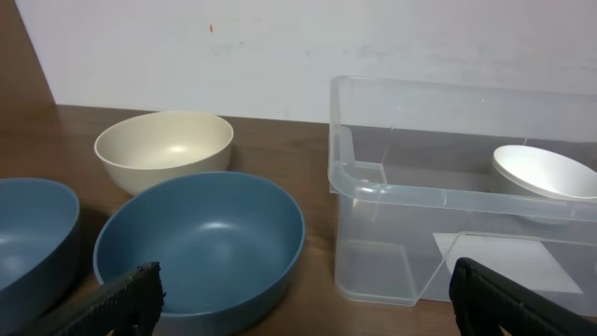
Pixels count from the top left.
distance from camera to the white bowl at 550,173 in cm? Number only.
37.1

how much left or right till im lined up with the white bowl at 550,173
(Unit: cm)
31.1 right

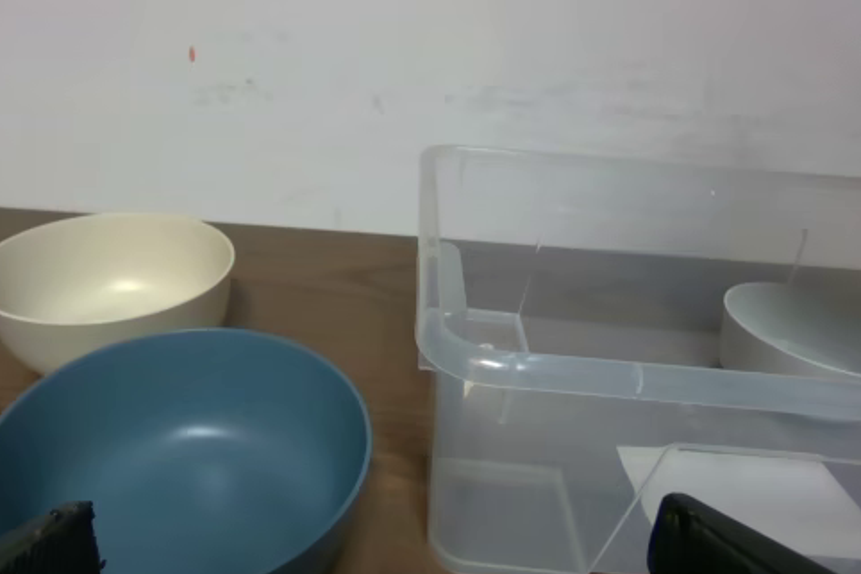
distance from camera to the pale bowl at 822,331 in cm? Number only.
38.2

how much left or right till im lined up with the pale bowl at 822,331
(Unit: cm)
30.6 right

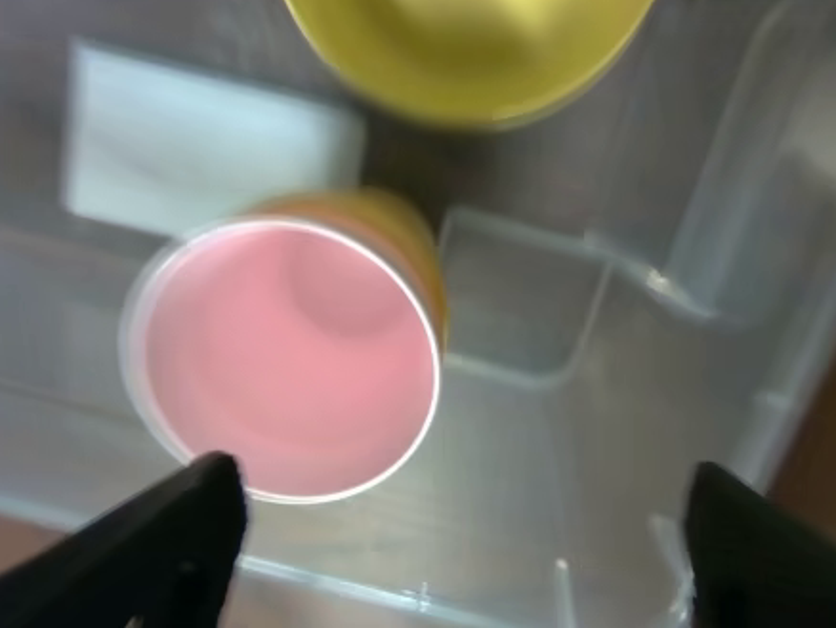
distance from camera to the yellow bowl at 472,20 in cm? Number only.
20.6

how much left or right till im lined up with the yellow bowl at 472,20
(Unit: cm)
0.4 right

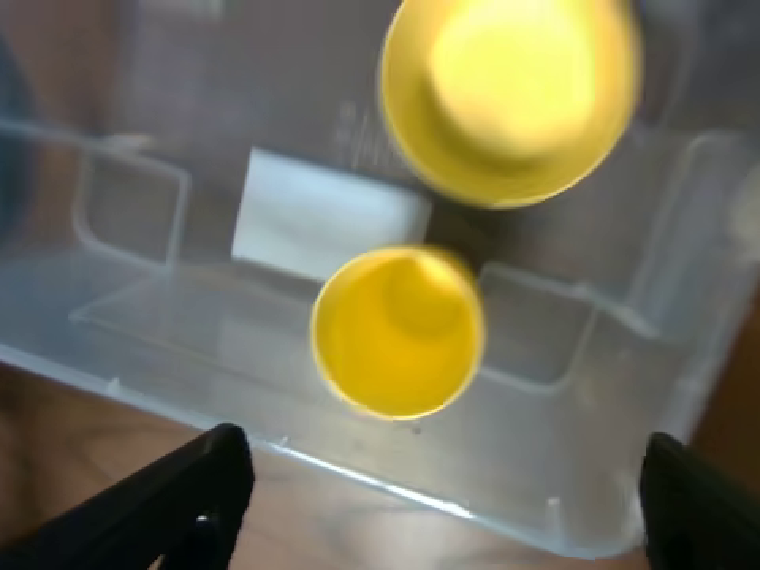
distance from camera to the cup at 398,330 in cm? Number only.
29.0

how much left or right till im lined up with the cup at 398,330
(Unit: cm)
2.4 left

